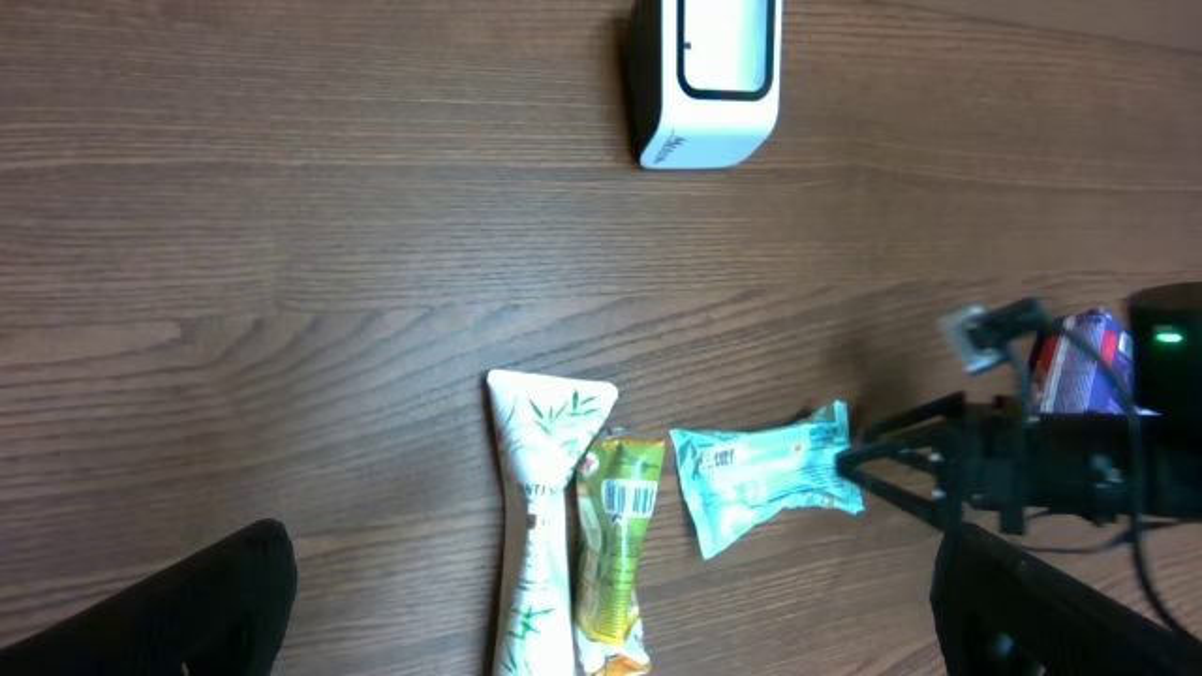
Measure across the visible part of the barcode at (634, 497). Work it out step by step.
Actual size ~ 2.9 cm
Edges: (603, 497), (654, 497)
Size in pixels = 654 - 603 = 51 px
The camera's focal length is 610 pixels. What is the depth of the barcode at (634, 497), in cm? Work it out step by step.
Distance from the camera = focal length * actual size / size in pixels = 610 * 2.9 / 51 = 34.7 cm
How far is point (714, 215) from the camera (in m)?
0.455
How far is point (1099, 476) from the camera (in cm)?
32.9
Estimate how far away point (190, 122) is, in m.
0.341
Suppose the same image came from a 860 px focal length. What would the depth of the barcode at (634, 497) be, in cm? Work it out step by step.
Distance from the camera = focal length * actual size / size in pixels = 860 * 2.9 / 51 = 48.9 cm
